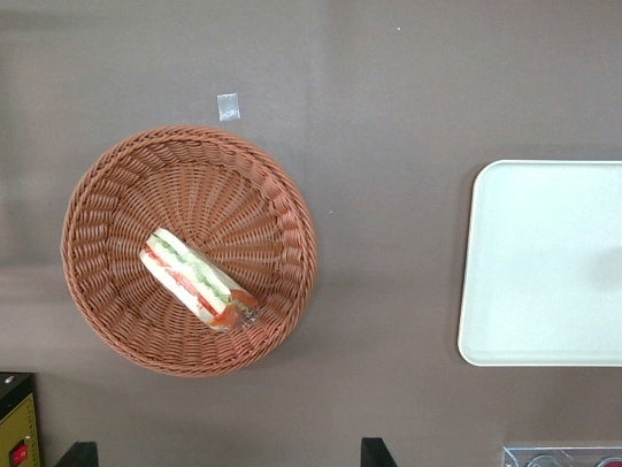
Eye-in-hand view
| width (the basket at (118, 207)) | 11.6 inches |
| the sandwich at (196, 280) vs the tray at (544, 265) farther | the tray |
| measured depth of the basket at (118, 207) | 21.5 inches |
